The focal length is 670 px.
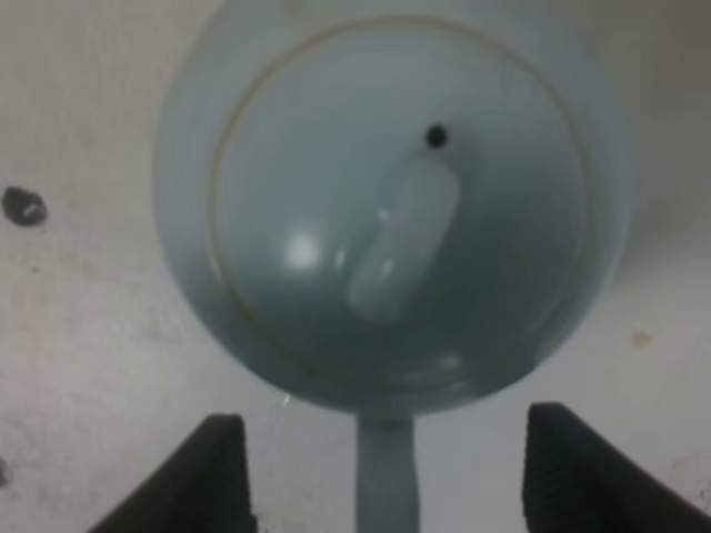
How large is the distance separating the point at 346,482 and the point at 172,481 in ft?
0.346

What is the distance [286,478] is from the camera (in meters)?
0.190

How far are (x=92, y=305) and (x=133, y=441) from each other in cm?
4.0

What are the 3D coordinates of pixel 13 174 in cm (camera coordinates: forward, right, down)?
(16.2, -8.2, -2.2)

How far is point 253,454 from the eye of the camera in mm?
187

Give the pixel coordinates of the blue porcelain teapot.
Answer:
(389,212)

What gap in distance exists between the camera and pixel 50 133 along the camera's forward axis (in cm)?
16.0

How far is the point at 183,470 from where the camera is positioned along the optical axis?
0.311 ft

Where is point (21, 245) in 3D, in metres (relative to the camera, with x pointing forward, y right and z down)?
(0.168, -0.082, -0.005)

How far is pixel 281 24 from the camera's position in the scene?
149 millimetres

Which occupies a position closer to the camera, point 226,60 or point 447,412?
point 226,60

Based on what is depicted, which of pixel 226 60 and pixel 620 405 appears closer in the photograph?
pixel 226 60

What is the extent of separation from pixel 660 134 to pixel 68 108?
0.140 meters

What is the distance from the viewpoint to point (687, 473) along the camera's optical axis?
0.194 m

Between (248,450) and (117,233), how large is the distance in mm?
68

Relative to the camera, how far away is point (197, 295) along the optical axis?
0.171 m

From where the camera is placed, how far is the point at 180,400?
18.2 cm
